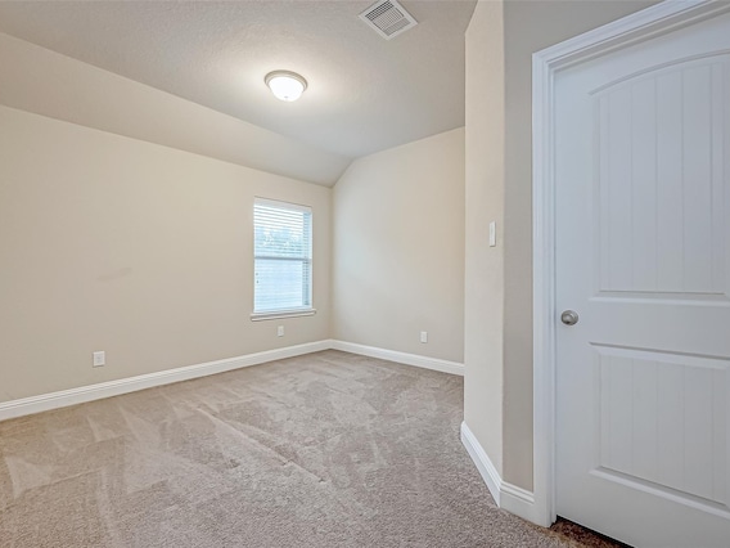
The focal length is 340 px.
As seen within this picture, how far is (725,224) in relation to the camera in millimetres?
1123

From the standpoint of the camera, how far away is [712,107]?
45.0 inches

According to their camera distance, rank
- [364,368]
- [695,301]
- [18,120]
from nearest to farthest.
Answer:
[695,301] → [18,120] → [364,368]

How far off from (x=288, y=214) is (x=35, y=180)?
238 centimetres

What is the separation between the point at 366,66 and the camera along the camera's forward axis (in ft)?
8.38

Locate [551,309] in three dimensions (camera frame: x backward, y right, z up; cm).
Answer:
(-144, 80, -15)

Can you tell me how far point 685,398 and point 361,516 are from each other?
136cm

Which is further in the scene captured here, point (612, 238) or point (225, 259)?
point (225, 259)

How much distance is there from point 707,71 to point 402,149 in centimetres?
313

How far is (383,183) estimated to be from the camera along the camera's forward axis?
431cm

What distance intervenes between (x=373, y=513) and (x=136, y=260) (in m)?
3.06

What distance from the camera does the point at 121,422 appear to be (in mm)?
2554

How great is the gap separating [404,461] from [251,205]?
3.27 meters

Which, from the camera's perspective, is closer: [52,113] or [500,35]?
[500,35]

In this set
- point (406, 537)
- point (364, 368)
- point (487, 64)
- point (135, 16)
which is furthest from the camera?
point (364, 368)

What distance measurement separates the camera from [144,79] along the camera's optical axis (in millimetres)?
2753

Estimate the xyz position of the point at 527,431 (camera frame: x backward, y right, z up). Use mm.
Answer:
(-1468, 707, -683)

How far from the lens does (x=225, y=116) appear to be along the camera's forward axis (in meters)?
3.37

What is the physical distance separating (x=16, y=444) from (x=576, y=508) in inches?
126

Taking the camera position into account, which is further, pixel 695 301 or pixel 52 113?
pixel 52 113

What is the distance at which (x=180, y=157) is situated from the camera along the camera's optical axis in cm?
356

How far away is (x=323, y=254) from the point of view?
193 inches

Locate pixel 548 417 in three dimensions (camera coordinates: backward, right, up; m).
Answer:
(-1.43, 0.78, -0.61)
